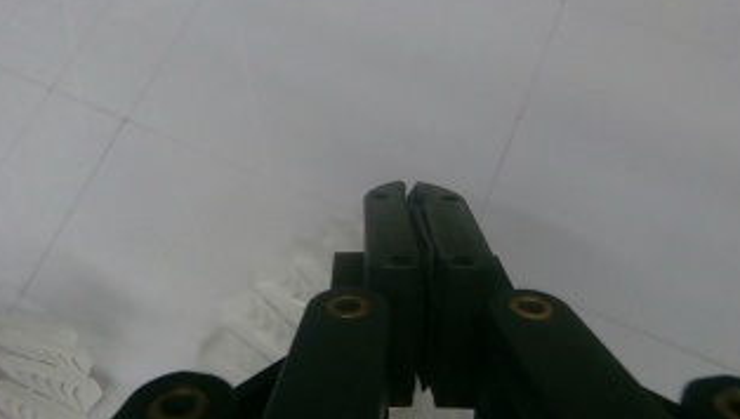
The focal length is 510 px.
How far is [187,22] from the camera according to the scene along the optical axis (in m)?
0.18

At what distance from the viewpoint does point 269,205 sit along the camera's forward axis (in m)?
0.16

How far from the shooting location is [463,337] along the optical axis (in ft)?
0.26

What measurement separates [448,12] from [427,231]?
0.383 ft

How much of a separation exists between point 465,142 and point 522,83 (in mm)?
30

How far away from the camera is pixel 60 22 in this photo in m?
0.18

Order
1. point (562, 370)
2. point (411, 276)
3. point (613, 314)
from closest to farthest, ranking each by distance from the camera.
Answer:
point (562, 370), point (411, 276), point (613, 314)

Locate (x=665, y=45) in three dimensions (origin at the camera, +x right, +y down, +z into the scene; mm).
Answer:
(103, -57, 178)

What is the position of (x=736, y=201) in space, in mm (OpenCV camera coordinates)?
(116, -3, 161)

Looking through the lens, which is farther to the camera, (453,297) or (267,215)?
(267,215)

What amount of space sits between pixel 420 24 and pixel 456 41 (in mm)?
14

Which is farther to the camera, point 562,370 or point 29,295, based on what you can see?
point 29,295

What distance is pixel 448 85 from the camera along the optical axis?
174 mm

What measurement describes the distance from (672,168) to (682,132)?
0.01m

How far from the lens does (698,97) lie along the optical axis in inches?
6.77

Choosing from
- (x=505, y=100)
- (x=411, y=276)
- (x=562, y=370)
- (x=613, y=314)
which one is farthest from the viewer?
(x=505, y=100)

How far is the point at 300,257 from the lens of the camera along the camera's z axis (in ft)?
0.52

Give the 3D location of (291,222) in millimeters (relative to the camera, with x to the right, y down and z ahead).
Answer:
(-25, 4, 161)

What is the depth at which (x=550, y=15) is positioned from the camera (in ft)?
0.60

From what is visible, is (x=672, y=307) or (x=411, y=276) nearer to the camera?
(x=411, y=276)

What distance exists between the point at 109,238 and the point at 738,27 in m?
0.23

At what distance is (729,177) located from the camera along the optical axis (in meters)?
0.16
